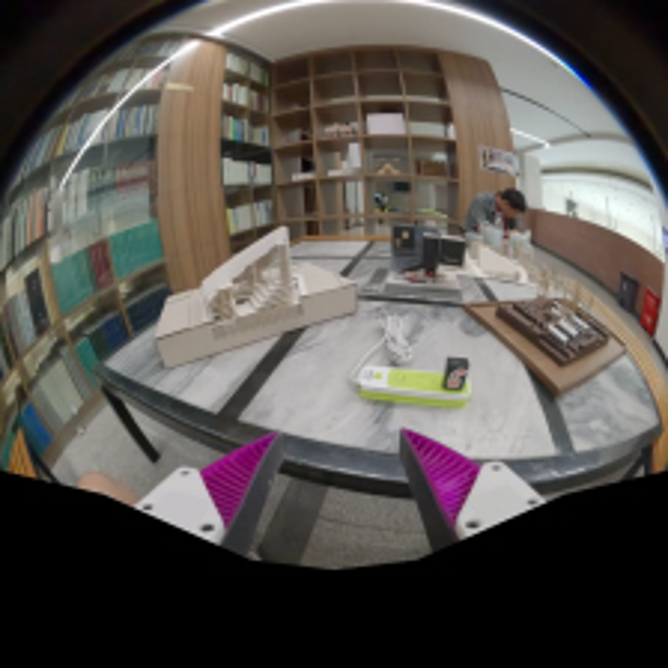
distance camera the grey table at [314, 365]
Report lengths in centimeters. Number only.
53.7

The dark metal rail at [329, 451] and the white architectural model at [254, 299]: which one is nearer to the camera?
dark metal rail

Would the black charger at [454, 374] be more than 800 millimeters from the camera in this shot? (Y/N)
N.

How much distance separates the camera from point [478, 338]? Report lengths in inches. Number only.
23.0

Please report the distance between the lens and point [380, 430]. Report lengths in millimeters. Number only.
374

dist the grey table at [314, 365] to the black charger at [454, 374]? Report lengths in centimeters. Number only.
27.9

